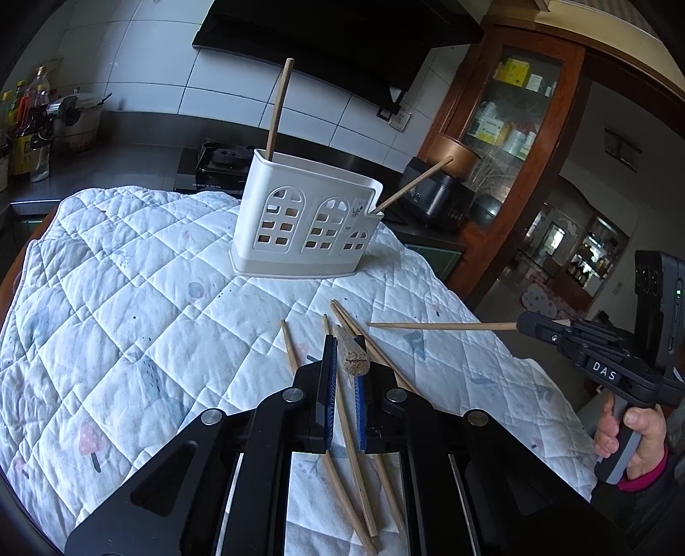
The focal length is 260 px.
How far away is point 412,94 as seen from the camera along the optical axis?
104.5 centimetres

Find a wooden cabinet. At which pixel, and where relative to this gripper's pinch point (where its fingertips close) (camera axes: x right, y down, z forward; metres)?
(513, 128), offset (0.806, -0.745, 0.798)

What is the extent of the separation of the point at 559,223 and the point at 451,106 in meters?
4.843

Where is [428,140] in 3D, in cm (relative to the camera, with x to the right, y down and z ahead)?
(45.0, -74.3, 124.6)

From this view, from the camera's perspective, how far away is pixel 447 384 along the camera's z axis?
290 mm

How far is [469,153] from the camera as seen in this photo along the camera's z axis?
886 mm

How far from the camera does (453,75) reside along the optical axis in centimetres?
104.1

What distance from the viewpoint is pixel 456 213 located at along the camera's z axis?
1010mm

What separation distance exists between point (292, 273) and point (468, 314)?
0.343m

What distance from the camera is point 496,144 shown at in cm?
101.1

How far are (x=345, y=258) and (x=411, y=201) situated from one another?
760mm

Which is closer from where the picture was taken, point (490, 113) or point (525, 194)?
point (525, 194)

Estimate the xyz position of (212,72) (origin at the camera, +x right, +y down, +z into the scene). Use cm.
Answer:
(-46.6, -72.0, 62.7)

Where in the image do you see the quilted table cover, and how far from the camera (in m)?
(128, 299), 0.198 m

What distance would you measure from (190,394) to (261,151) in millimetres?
261

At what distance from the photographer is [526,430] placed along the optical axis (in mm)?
256

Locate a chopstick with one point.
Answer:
[353, 361]

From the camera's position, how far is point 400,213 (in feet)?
3.291

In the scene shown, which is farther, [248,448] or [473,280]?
[473,280]

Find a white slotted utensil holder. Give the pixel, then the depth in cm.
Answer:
(306, 226), 30.7 cm
